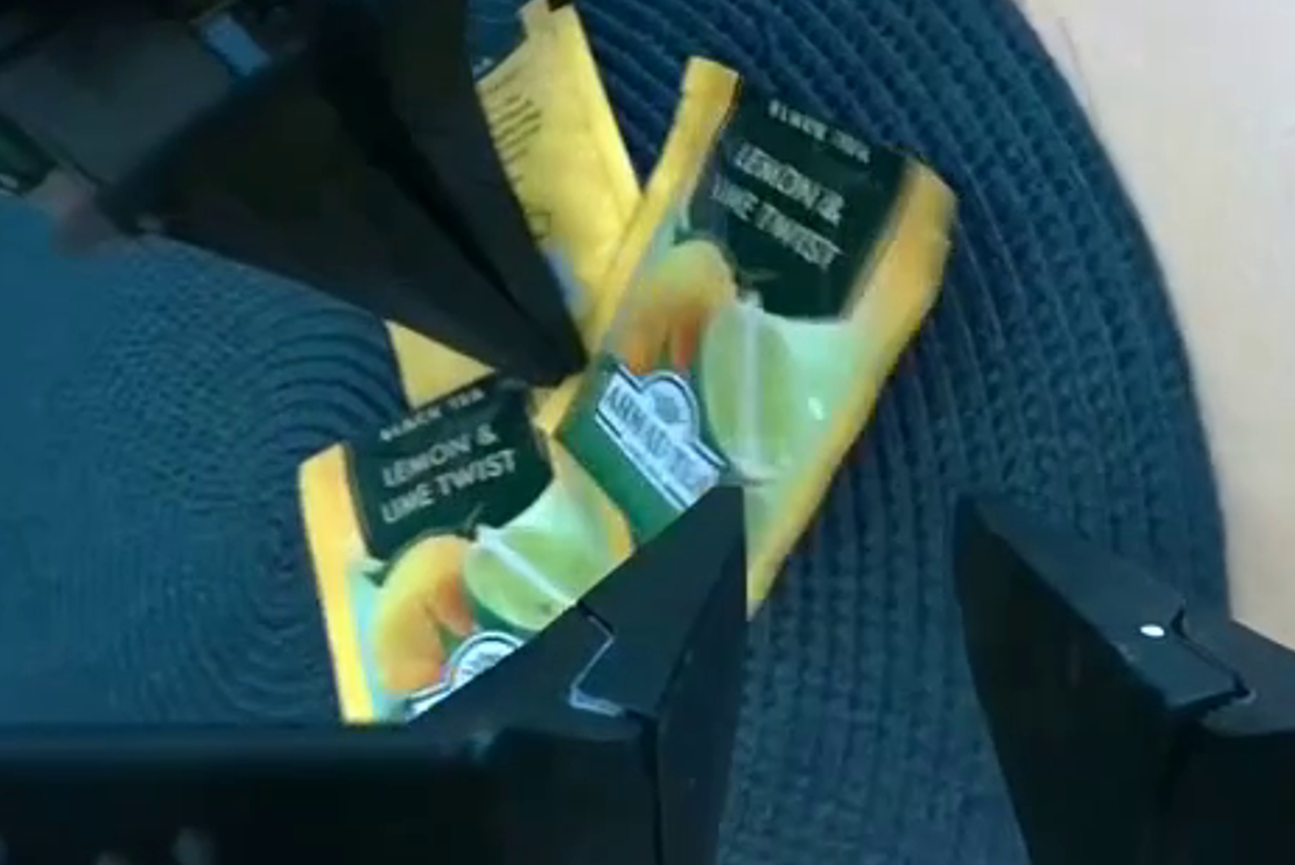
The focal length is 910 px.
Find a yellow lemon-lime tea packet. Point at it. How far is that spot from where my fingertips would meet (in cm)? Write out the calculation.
Where the fingertips would meet: at (866, 539), depth: about 10.9 cm
Yellow lemon-lime tea packet: at (781, 256), depth: about 14.3 cm
Ahead = object depth - fingertip depth = 14.3 - 10.9 = 3.4 cm
Right of the fingertips: about -1.0 cm
Down from the fingertips: about -3.8 cm
Straight-line distance = sqrt(ahead^2 + right^2 + down^2) = sqrt(3.4^2 + (-1.0)^2 + (-3.8)^2) = 5.2 cm
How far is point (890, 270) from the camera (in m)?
0.134
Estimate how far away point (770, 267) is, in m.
0.144
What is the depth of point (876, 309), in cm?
13.4
